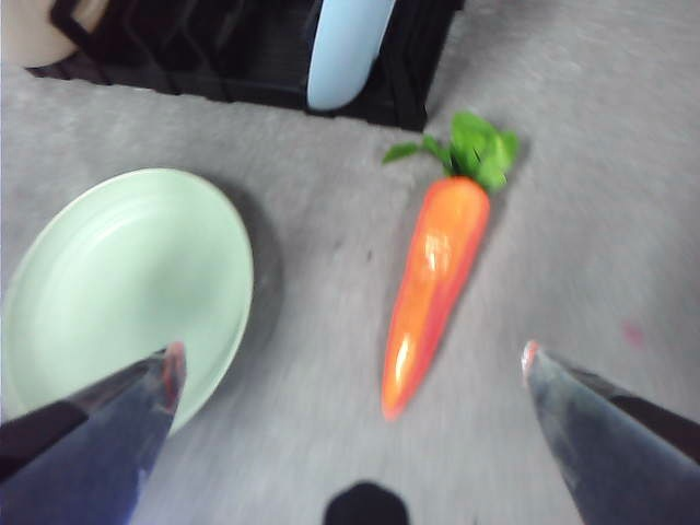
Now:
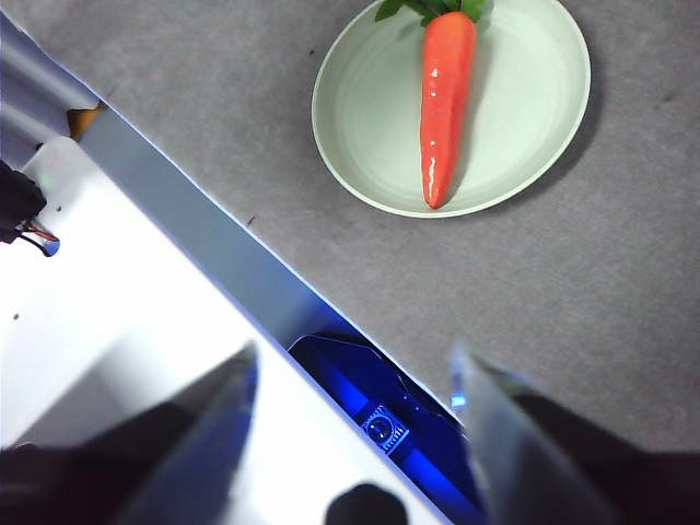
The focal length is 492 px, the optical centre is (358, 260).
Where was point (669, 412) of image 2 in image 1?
out of view
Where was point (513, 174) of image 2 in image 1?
[214, 368]
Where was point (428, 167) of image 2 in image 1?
hidden
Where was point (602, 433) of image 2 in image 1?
on the gripper
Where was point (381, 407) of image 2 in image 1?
out of view
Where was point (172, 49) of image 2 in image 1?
out of view
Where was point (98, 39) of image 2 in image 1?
out of view
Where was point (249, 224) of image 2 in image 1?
out of view
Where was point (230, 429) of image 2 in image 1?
on the gripper
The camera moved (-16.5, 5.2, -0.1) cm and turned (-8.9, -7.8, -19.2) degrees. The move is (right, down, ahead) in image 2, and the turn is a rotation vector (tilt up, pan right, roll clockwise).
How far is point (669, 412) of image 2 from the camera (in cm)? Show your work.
In image 1: out of view, so can't triangulate
Depth ≈ 28.4 cm
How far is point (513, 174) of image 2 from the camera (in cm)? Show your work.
In image 1: (214, 368)
Lens distortion: small
Corrected for the turn = (214, 368) rotated by (8.9, 7.8, 19.2) degrees = (271, 249)
Parallax in x = 271 − 513 = -242 px
Pixels from centre = 271 − 358 = -87 px
Depth = (focal length × move right − pixels from centre × move ahead) / parallax = (492 × (-16.5) − (-87) × (-0.1)) / (-242) = (-8118 − 8.7) / (-242) = -8126.7 / (-242) = 33.6 cm
